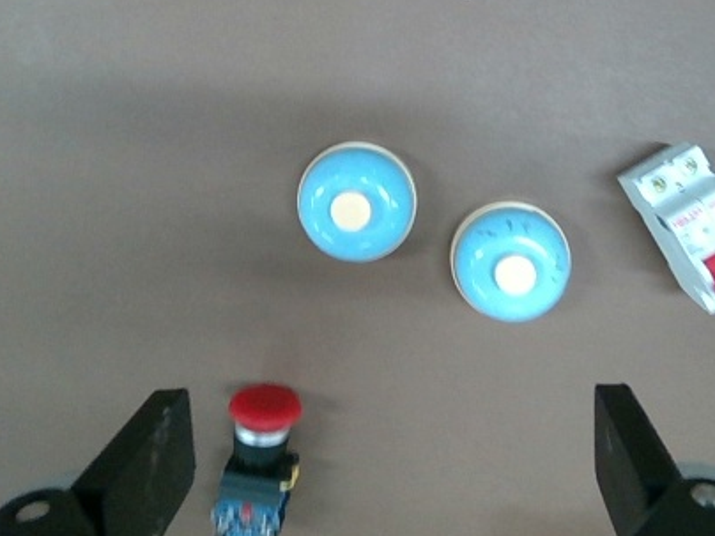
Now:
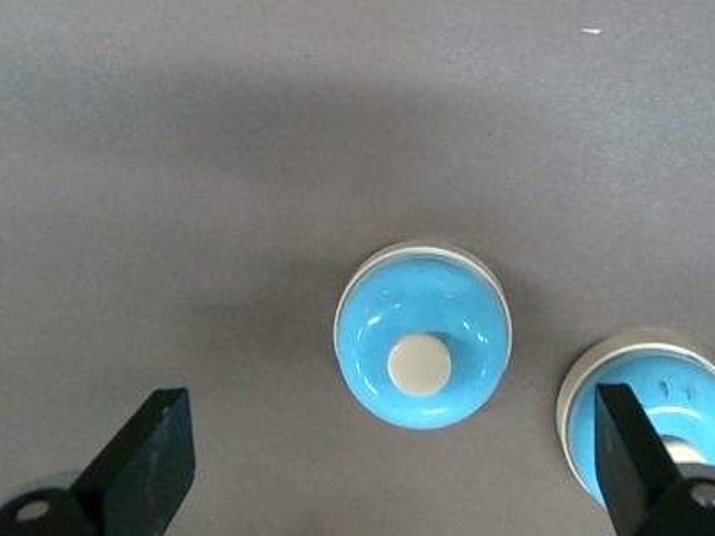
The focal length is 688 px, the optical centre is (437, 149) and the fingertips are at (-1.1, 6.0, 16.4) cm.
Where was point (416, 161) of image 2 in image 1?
[350, 90]
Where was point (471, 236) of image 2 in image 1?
[388, 139]
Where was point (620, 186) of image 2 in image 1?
[488, 102]
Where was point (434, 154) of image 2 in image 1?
[362, 83]
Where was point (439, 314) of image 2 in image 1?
[363, 181]
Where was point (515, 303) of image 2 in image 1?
[420, 182]
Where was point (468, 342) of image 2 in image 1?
[383, 199]
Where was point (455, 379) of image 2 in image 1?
[375, 220]
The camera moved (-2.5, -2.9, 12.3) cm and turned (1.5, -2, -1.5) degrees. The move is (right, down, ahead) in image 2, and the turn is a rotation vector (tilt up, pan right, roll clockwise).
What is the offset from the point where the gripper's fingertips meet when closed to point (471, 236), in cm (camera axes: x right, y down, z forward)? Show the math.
Same point in image 1: (388, 139)
Lens distortion: small
Corrected for the turn = (388, 139) rotated by (-1.5, 2, 1.5) degrees = (412, 156)
Disparity in y = 156 - 236 = -80 px
Pixels from centre = 156 - 149 = 7 px
Depth = (focal length × move down - pixels from centre × move ahead) / disparity = (688 × (-2.9) - 7 × 12.3) / (-80) = (-1995.2 - 86.1) / (-80) = -2081.3 / (-80) = 26.0 cm
Right of the camera = (x - centre x) × depth / focal length = (471 - 437) × 26.0 / 688 = 1.3 cm
Down from the camera = (y - centre y) × depth / focal length = (236 - 149) × 26.0 / 688 = 3.3 cm
From the fingertips = (right, down, depth) - fingertips = (1.3, 3.3, 26.0) - (-1.1, 6.0, 16.4) = (2.4, -2.7, 9.6) cm
If I closed now, would that point be between the fingertips? no
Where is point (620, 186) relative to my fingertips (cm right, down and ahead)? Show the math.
Same point in image 1: (488, 102)
Lens distortion: small
Corrected for the turn = (488, 102) rotated by (-1.5, 2, 1.5) degrees = (513, 122)
Disparity in x = 513 - 620 = -107 px
Pixels from centre = 513 - 437 = 76 px
Depth = (focal length × move right - pixels from centre × move ahead) / disparity = (688 × (-2.5) - 76 × 12.3) / (-107) = (-1720 - 934.8) / (-107) = -2654.8 / (-107) = 24.8 cm
Right of the camera = (x - centre x) × depth / focal length = (620 - 437) × 24.8 / 688 = 6.6 cm
Down from the camera = (y - centre y) × depth / focal length = (186 - 149) × 24.8 / 688 = 1.3 cm
From the fingertips = (right, down, depth) - fingertips = (6.6, 1.3, 24.8) - (-1.1, 6.0, 16.4) = (7.7, -4.7, 8.4) cm
If I closed now, would that point be between the fingertips? no
